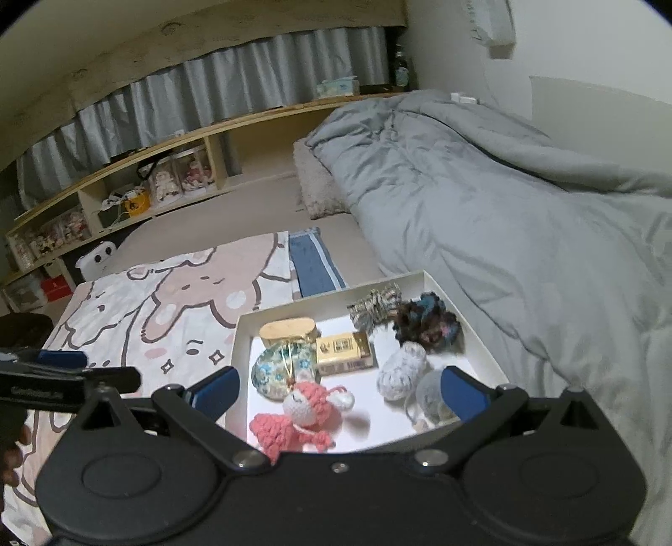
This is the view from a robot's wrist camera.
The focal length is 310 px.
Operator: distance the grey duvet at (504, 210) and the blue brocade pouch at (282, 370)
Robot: 411 millimeters
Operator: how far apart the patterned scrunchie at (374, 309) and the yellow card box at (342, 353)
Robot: 94 millimeters
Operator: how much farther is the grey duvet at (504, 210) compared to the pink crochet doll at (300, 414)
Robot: 112 millimeters
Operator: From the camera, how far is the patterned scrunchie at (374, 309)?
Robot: 473 millimeters
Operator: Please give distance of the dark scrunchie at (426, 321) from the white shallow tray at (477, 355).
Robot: 83 millimeters
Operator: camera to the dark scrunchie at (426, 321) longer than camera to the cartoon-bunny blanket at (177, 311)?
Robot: no
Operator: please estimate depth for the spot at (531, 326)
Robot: 292 millimeters
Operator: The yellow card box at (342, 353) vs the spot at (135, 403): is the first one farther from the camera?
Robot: yes
